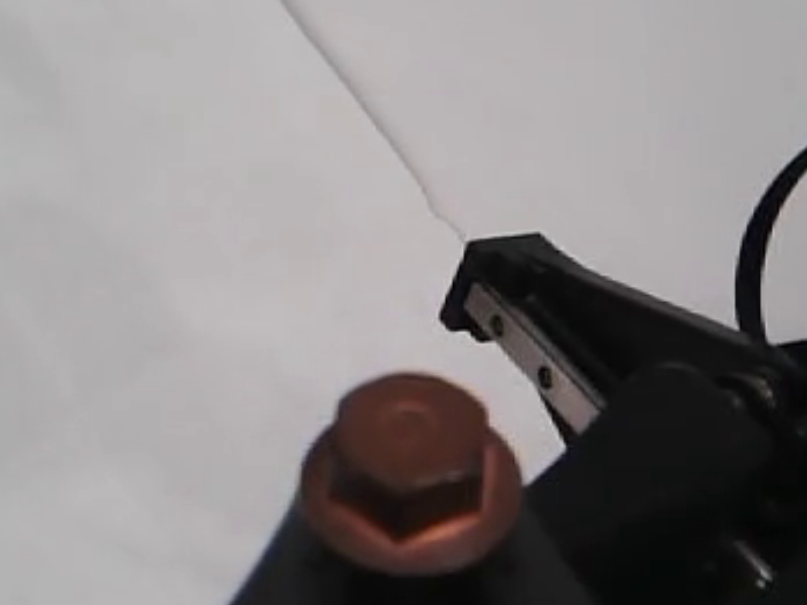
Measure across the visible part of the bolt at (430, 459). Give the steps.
Physical size ≈ 1.7 cm
Endpoints: (362, 564), (472, 395)
Apparent size = sqrt((472 - 362)^2 + (564 - 395)^2) = 202 px
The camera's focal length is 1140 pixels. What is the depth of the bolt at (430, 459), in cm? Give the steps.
Distance = focal length * physical size / apparent size = 1140 * 1.7 / 202 = 9.6 cm
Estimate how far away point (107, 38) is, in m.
0.604
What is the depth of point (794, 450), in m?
0.176
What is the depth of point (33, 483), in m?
0.441
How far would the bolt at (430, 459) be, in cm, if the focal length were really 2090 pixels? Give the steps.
Distance = focal length * physical size / apparent size = 2090 * 1.7 / 202 = 17.6 cm
